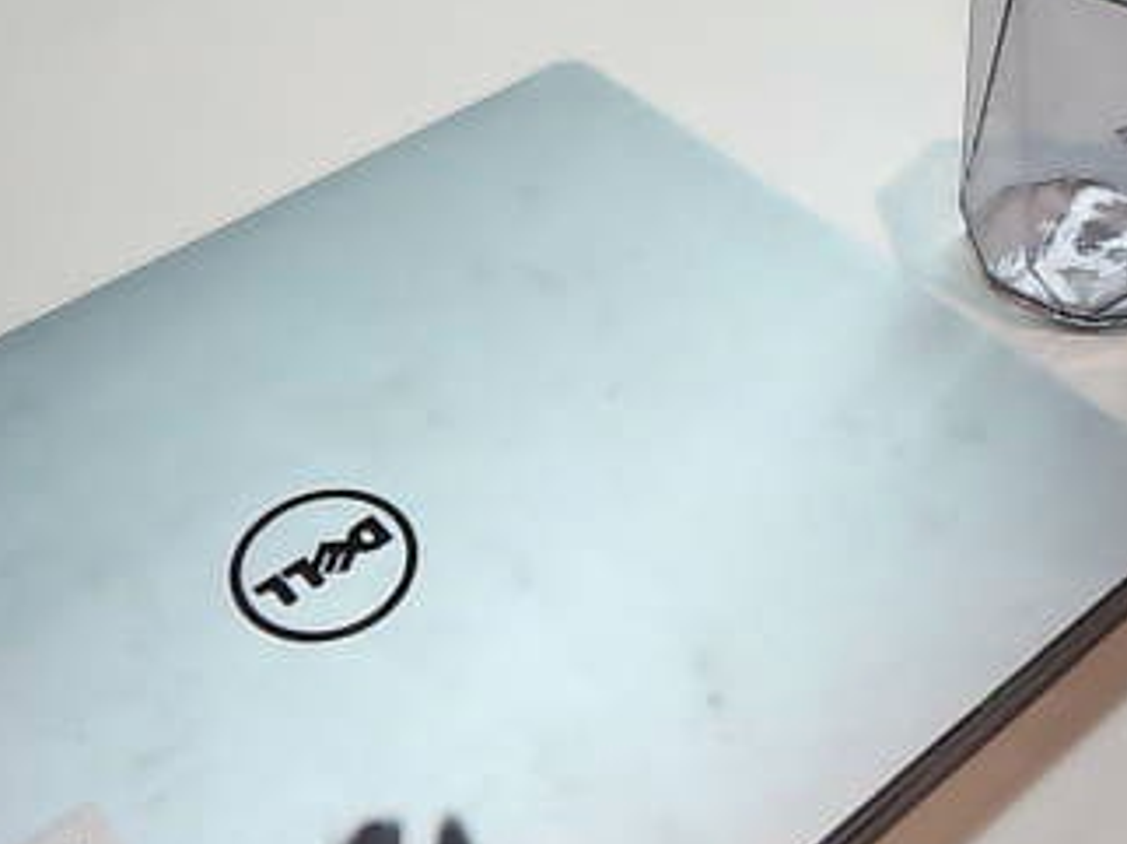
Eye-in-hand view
Sliding the laptop toward the round Dell logo? Push it left or right, as the camera sees it?
[a] right [b] left
b
The round Dell logo should sit in the middle of the final image. Trimming is not allowed, only adding canvas: which side, left or right?
[a] right [b] left
b
